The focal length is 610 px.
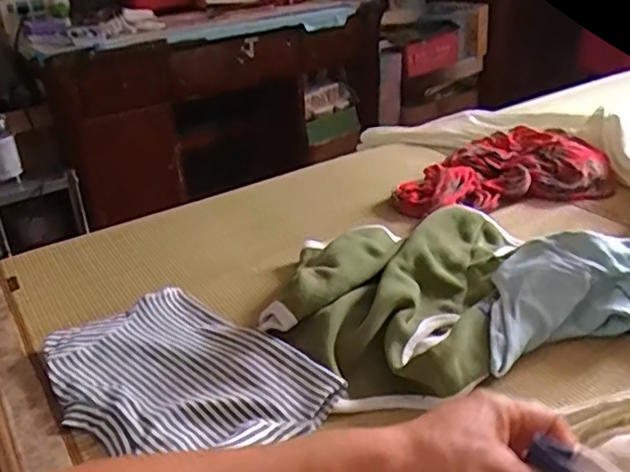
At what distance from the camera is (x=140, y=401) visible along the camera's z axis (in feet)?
2.044

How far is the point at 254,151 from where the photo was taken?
6.055ft

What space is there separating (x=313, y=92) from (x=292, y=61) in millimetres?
130

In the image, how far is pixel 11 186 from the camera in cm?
141.9

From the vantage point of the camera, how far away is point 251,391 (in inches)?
24.82

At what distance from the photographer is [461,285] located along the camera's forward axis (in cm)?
75.3

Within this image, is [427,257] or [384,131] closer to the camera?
[427,257]

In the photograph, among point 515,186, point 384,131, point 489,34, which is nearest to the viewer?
point 515,186

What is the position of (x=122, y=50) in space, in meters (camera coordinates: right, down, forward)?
(-0.487, -0.468, 1.506)

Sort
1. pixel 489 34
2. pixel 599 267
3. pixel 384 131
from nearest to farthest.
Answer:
pixel 599 267 < pixel 384 131 < pixel 489 34

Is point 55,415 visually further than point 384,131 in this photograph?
No

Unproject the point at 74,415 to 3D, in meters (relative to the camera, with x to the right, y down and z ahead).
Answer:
(-0.246, 0.184, 0.606)

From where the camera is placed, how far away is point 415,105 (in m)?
2.071

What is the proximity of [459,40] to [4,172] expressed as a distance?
147.9cm

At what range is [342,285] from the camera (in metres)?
0.705

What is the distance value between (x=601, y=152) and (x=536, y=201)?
0.149 meters

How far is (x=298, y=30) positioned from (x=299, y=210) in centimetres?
87.5

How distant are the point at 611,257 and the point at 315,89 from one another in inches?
50.85

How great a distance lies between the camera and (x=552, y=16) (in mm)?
2095

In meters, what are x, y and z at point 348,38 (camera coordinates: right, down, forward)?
(0.100, -0.602, 1.858)

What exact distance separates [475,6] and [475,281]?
5.174 feet

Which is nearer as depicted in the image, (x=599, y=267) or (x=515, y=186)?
(x=599, y=267)

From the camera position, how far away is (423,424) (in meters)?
0.352
